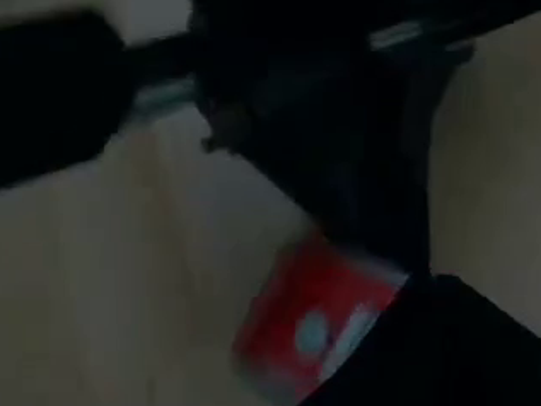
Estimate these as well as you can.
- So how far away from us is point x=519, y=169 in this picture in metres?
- 0.200 meters
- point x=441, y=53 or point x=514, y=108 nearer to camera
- point x=441, y=53
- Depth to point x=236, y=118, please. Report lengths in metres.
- 0.144 meters
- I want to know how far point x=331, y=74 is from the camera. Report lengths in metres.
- 0.141 meters
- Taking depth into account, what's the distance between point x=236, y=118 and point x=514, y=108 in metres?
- 0.126 meters
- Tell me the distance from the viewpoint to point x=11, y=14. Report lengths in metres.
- 0.301 meters
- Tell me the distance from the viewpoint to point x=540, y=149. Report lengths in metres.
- 0.201 meters
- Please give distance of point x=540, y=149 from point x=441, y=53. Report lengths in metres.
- 0.077 meters
